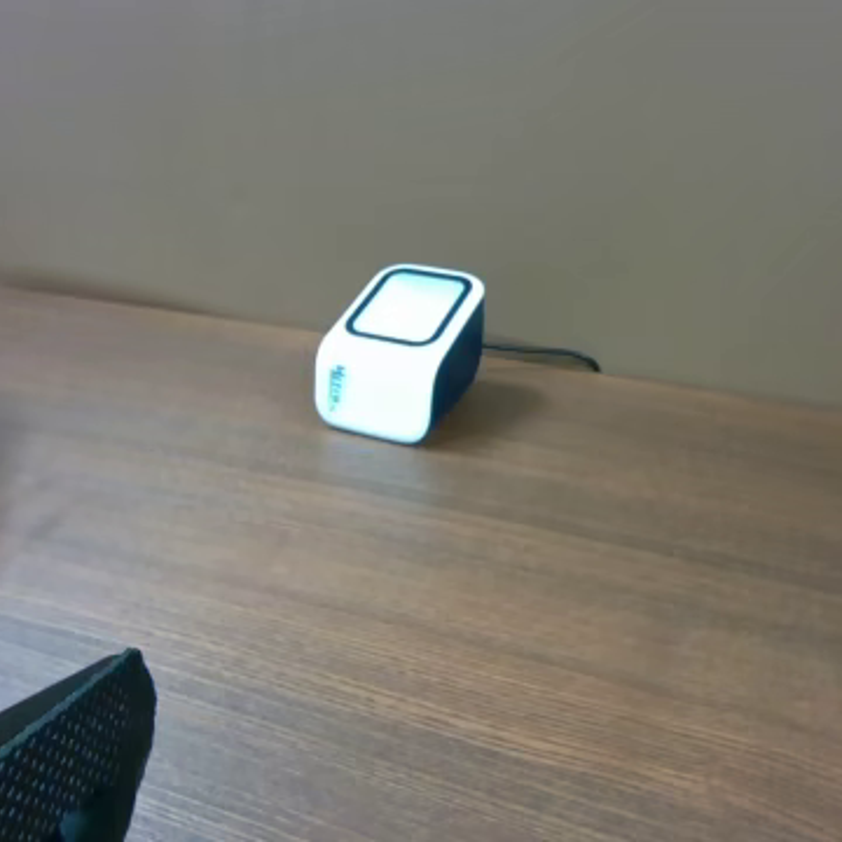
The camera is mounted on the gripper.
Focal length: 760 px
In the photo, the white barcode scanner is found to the left of the gripper.
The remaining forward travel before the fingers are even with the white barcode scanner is 40.5 centimetres.
